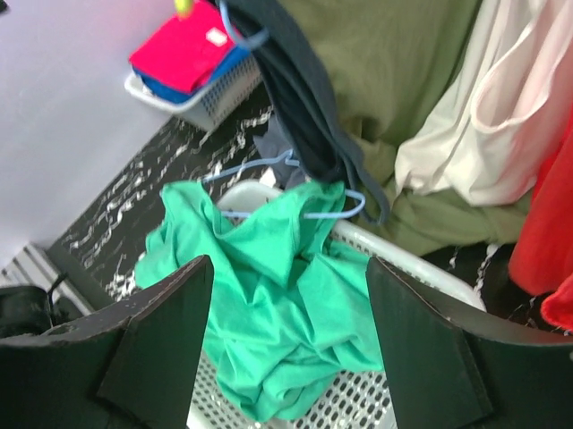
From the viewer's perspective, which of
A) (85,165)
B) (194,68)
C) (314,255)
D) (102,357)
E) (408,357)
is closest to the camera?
(102,357)

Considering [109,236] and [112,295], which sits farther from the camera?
[109,236]

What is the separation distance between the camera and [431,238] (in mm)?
442

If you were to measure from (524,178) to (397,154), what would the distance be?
0.447ft

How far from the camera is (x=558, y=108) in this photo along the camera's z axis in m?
0.240

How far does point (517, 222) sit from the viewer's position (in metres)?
0.405

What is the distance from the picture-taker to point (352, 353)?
0.357 meters

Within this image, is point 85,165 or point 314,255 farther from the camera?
point 85,165

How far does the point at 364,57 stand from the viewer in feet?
0.887

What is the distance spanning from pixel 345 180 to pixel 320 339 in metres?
0.164

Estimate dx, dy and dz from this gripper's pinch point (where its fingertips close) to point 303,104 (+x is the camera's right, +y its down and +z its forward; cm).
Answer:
(1.2, -11.1, 13.2)

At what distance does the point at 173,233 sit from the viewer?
47.3 cm

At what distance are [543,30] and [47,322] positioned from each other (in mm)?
622

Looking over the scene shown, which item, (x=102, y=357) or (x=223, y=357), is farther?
(x=223, y=357)

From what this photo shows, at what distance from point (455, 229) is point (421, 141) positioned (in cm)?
11.6

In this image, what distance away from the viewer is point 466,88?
1.286ft

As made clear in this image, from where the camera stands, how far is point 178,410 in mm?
107

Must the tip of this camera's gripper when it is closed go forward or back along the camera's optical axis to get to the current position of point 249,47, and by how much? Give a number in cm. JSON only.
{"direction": "forward", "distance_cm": 5.4}

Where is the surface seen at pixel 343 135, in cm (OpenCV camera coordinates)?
(4.5, -7.0, 29.4)

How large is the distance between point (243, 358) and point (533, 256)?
30.6 centimetres

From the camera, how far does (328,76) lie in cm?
24.3

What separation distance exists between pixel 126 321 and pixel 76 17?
801 millimetres

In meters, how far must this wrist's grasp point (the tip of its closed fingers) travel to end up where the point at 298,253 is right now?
0.274

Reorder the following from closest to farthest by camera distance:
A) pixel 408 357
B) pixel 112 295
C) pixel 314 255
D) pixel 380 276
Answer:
pixel 408 357 < pixel 380 276 < pixel 314 255 < pixel 112 295

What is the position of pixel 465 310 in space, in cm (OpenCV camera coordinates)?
(4.4, 2.3, 8.7)

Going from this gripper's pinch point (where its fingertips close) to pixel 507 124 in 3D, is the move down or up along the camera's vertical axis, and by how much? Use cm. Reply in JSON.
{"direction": "up", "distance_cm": 8.5}

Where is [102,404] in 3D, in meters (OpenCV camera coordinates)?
(-0.036, 0.036, 0.066)
